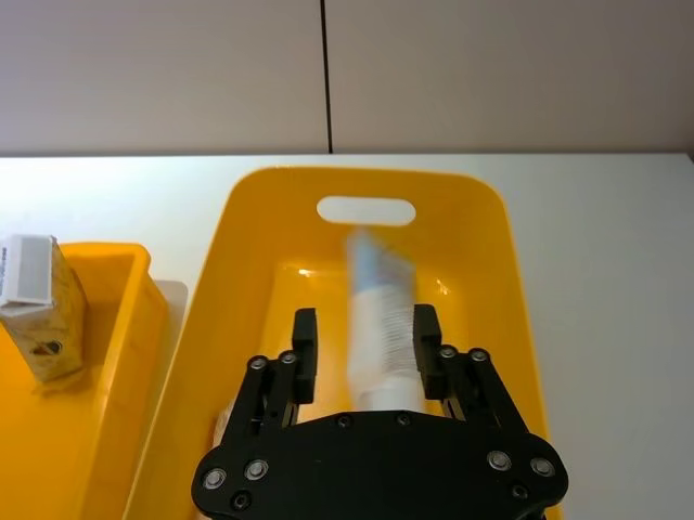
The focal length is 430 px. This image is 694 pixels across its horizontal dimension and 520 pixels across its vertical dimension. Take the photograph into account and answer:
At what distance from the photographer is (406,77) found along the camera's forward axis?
42.1cm

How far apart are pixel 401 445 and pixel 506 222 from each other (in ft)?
0.737

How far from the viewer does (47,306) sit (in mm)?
278

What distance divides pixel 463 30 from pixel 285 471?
0.395 meters

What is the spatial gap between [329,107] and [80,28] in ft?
0.780

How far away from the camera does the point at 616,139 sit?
48.2 centimetres

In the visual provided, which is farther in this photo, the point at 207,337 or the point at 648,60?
the point at 648,60

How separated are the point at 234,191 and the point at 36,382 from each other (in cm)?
23.1

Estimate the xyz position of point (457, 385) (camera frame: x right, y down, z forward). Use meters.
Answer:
(0.036, 0.042, 0.143)

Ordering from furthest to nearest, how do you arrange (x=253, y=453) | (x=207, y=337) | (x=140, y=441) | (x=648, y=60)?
(x=648, y=60)
(x=140, y=441)
(x=207, y=337)
(x=253, y=453)

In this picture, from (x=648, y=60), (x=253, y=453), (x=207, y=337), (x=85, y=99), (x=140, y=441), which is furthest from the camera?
(x=85, y=99)

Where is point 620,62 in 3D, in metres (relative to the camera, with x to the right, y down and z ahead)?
(0.257, -0.186, 0.398)

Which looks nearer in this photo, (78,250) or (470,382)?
(470,382)

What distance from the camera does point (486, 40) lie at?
1.266 feet

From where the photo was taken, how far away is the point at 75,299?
333mm

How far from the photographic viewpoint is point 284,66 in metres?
0.413

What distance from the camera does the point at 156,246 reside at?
42.7cm

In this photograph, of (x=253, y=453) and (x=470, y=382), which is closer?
(x=253, y=453)

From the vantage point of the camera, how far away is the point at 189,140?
49.0 cm

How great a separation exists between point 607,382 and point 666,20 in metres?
0.316

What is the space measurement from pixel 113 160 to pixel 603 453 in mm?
565

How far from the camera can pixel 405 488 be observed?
97 millimetres

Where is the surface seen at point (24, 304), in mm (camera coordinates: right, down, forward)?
(-210, 30, 273)
